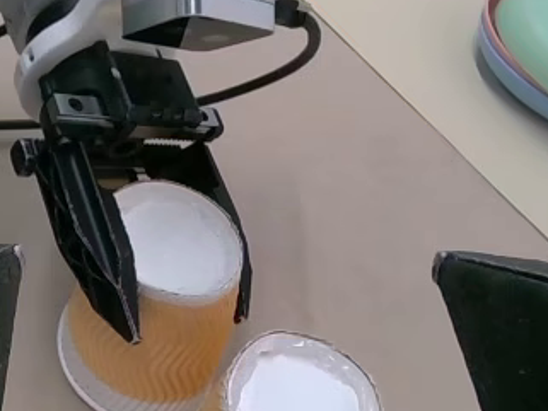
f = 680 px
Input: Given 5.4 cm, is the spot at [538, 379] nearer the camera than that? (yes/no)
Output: no
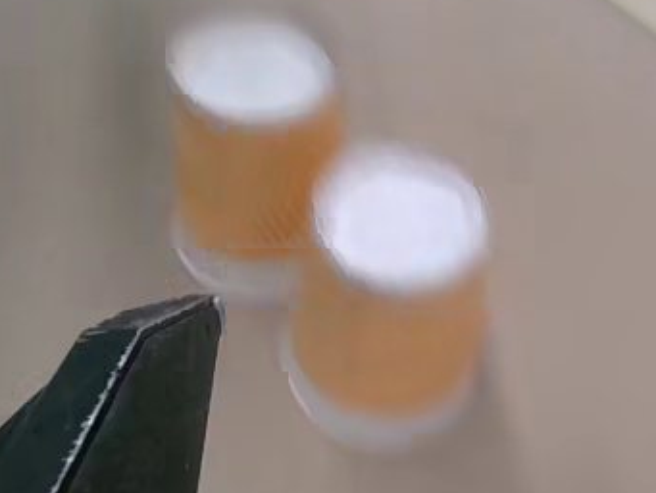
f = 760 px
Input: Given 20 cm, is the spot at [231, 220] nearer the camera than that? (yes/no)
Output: no
